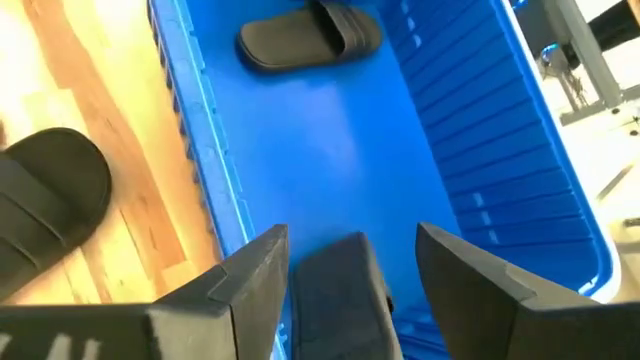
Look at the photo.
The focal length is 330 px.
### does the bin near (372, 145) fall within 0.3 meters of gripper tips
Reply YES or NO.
NO

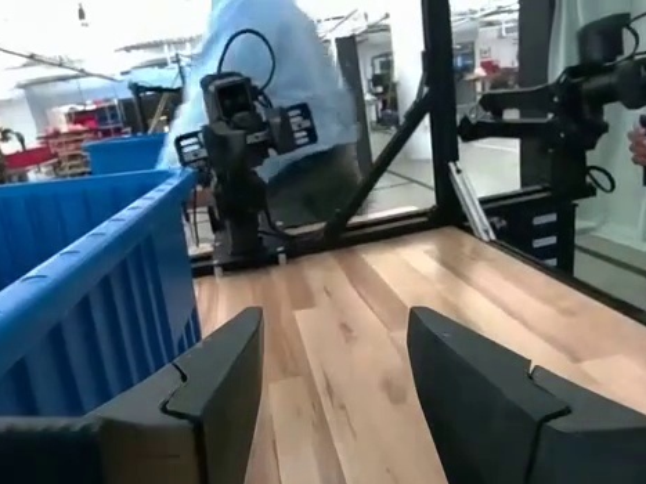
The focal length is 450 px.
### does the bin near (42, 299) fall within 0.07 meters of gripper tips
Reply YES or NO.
NO

